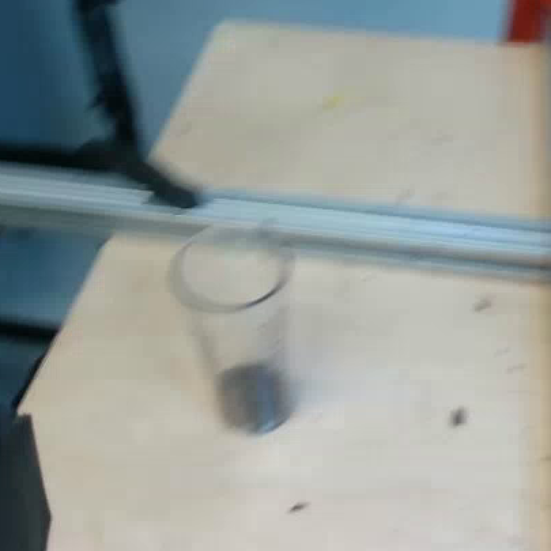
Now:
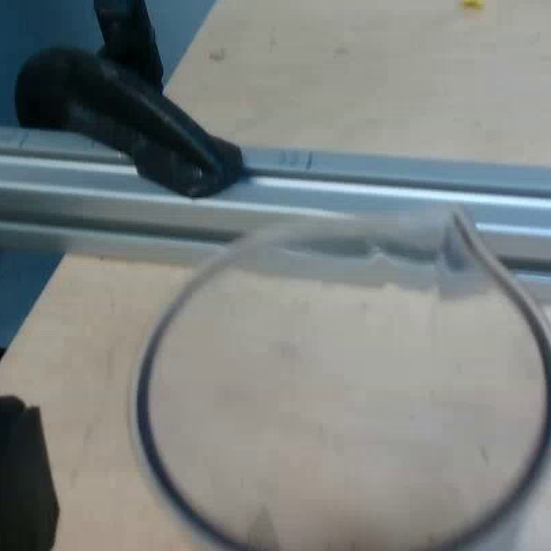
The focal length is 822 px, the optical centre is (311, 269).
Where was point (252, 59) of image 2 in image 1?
[206, 132]
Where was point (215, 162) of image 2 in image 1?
[187, 198]
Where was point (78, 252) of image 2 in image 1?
[115, 243]
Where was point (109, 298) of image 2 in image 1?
[133, 266]
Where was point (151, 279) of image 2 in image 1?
[154, 256]
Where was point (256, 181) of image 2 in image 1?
[208, 207]
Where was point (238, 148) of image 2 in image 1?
[199, 191]
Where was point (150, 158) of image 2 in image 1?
[154, 196]
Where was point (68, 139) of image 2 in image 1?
[110, 184]
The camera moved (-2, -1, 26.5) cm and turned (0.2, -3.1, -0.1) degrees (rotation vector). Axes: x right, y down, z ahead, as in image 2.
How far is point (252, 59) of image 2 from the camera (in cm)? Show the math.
In image 1: (206, 132)
Lens distortion: small
Without the rotation = (206, 132) rotated by (-0.2, 3.1, 0.1) degrees = (251, 136)
Disparity in y = 136 - 59 = 77 px
Pixels from centre = 136 - 269 = -133 px
Depth = (focal length · move down - pixels from centre · move ahead) / disparity = (822 · (-1) - (-133) · 26.5) / 77 = (-822 - (-3524.5)) / 77 = 2702.5 / 77 = 35.1 cm
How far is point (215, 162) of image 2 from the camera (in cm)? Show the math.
In image 1: (187, 198)
Lens distortion: small
Without the rotation = (187, 198) rotated by (-0.2, 3.1, 0.1) degrees = (232, 201)
Disparity in y = 201 - 162 = 39 px
Pixels from centre = 201 - 269 = -68 px
Depth = (focal length · move down - pixels from centre · move ahead) / disparity = (822 · (-1) - (-68) · 26.5) / 39 = (-822 - (-1802)) / 39 = 980 / 39 = 25.1 cm
